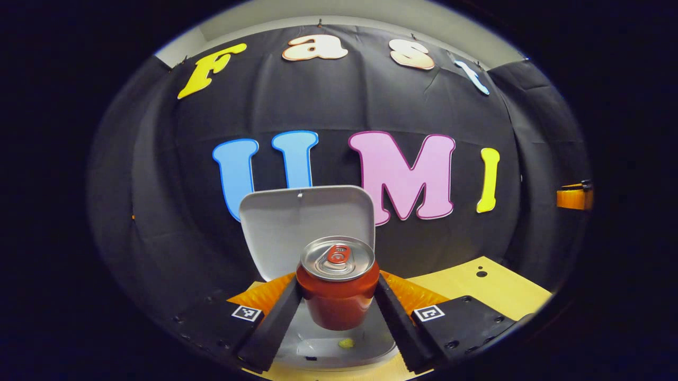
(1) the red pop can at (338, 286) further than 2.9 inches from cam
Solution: Yes.
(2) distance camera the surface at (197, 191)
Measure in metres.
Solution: About 0.443 metres.
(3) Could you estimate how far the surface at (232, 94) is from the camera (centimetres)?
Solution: About 38.5 centimetres.
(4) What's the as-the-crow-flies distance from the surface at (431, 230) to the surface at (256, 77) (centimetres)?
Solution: About 85.8 centimetres.
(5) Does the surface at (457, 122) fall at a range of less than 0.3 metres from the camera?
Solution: No.
